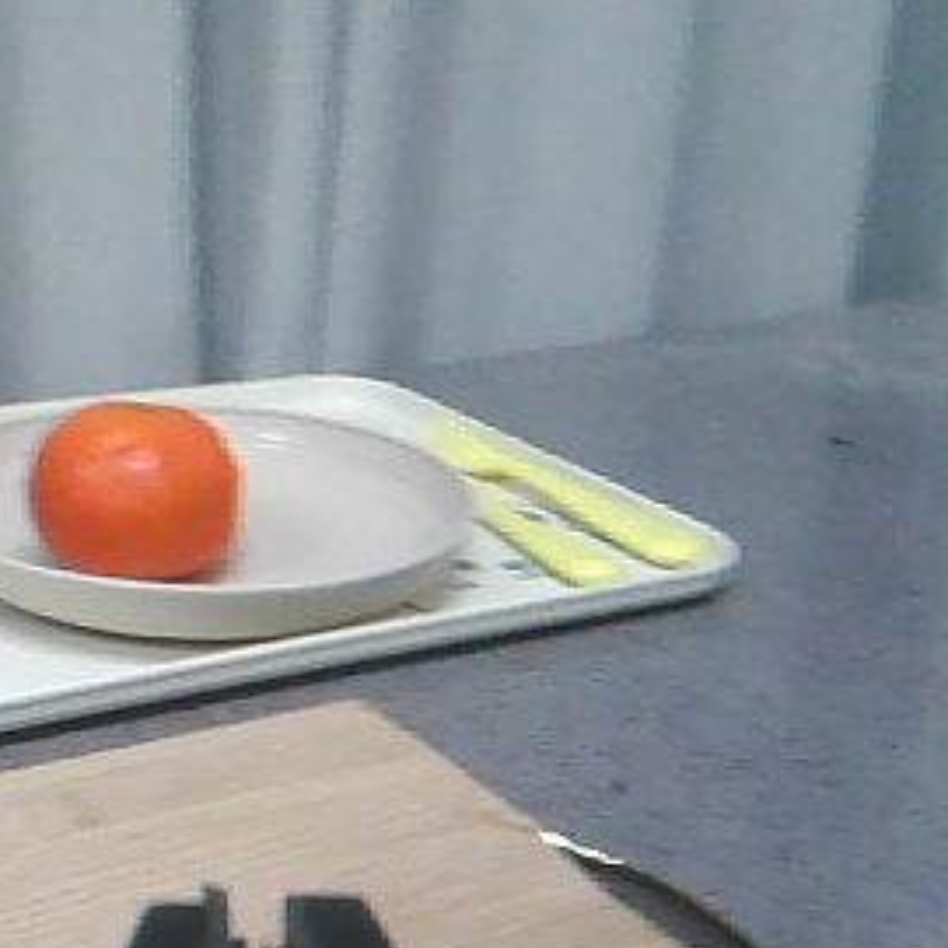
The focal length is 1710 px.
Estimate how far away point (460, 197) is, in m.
0.889
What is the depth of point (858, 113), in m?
1.010
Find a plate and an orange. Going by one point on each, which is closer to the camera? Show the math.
Plate: pixel (355, 515), depth ≈ 64.0 cm
Orange: pixel (134, 480), depth ≈ 53.7 cm
Depths: 53.7 < 64.0
Closer to the camera: orange
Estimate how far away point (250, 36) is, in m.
0.787
